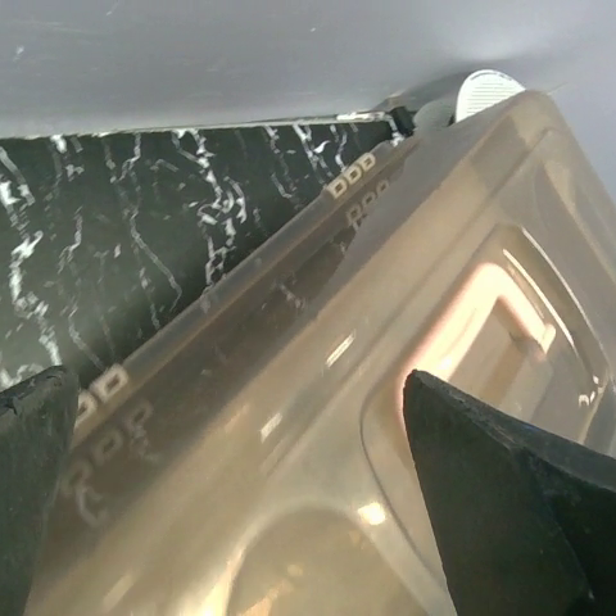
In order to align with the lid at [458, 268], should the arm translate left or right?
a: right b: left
a: right
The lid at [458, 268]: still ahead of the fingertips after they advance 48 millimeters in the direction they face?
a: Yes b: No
a: Yes
